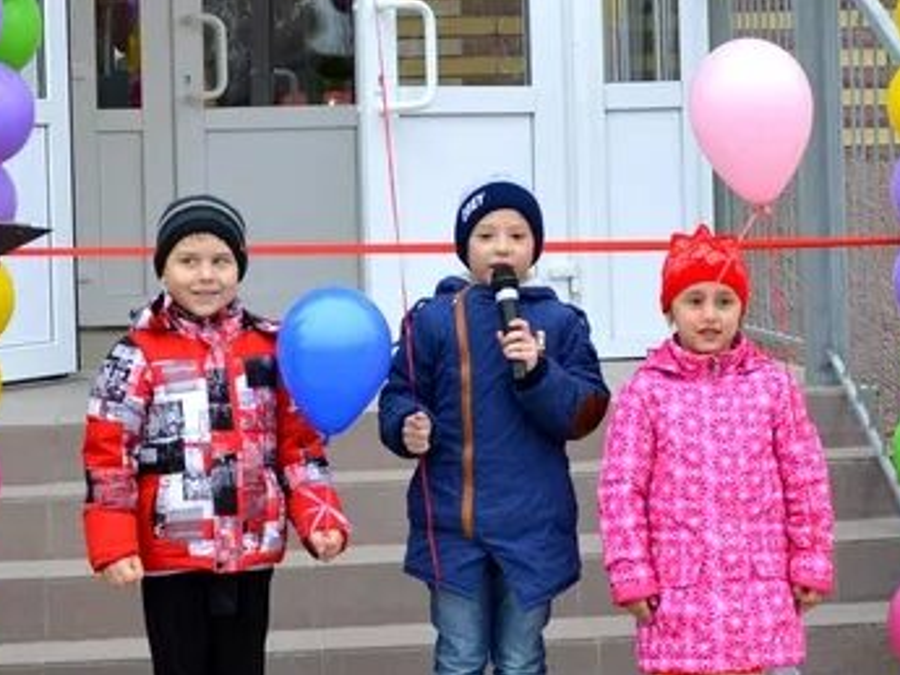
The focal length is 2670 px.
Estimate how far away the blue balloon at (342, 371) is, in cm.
519.1
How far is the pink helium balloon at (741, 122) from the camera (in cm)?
582.8
